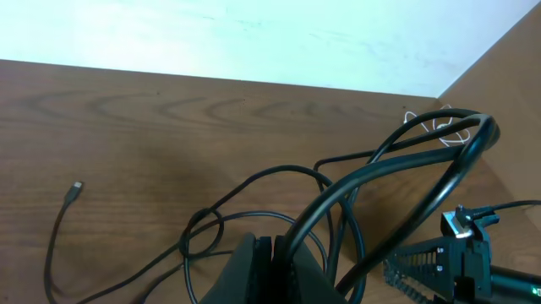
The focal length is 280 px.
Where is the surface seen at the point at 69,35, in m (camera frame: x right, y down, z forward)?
(-0.355, -0.205, 0.474)

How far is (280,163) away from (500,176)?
2.275 ft

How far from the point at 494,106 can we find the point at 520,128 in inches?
3.63

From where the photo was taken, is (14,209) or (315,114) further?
(315,114)

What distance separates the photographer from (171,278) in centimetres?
36.7

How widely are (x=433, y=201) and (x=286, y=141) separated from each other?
501mm

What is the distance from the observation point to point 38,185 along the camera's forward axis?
0.377m

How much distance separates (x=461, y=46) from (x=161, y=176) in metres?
0.839

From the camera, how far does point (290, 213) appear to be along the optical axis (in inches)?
19.20

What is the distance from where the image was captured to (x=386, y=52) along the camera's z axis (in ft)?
2.316

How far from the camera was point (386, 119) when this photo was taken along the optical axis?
0.772m

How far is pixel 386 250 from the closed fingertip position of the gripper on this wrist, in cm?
4.5

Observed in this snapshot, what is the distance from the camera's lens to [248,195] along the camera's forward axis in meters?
0.481

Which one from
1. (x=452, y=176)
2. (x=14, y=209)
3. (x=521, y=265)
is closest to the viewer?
(x=452, y=176)

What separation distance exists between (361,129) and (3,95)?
2.337 ft

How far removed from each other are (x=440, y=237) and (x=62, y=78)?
641 mm

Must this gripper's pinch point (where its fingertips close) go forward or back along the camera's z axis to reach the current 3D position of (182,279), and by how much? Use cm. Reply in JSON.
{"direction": "forward", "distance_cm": 27.5}

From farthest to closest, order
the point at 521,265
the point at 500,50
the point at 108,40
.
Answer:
the point at 500,50
the point at 521,265
the point at 108,40

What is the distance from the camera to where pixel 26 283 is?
1.032 ft

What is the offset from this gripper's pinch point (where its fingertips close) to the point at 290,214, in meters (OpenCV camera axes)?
(0.032, 0.076, 0.392)

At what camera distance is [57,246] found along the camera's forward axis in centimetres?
34.4

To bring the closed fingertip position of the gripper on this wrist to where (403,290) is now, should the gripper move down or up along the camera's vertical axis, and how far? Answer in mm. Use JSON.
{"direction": "down", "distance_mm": 140}

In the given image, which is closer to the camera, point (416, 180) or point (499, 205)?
point (416, 180)

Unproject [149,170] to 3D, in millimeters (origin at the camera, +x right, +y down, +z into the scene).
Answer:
(-201, 29, 445)

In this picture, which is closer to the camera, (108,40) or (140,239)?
(140,239)

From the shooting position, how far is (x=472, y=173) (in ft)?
2.506

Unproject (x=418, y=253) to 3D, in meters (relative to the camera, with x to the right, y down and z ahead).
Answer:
(0.163, 0.114, 0.306)
